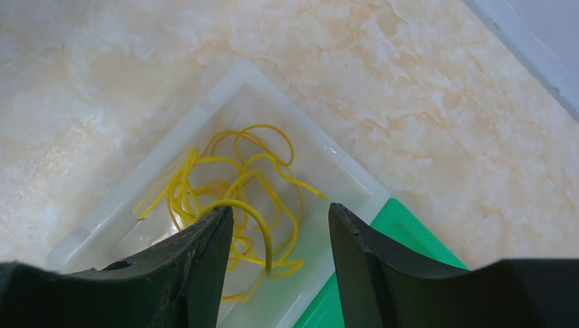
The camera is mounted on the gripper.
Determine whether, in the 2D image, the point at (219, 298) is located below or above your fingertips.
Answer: below
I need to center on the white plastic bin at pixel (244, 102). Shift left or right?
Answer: left
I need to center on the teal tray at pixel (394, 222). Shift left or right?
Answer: right
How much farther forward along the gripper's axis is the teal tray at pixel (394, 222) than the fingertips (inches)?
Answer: 0.4 inches
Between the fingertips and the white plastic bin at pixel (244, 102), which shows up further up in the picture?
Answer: the white plastic bin at pixel (244, 102)
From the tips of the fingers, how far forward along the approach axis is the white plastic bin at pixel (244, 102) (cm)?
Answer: 6.2 centimetres
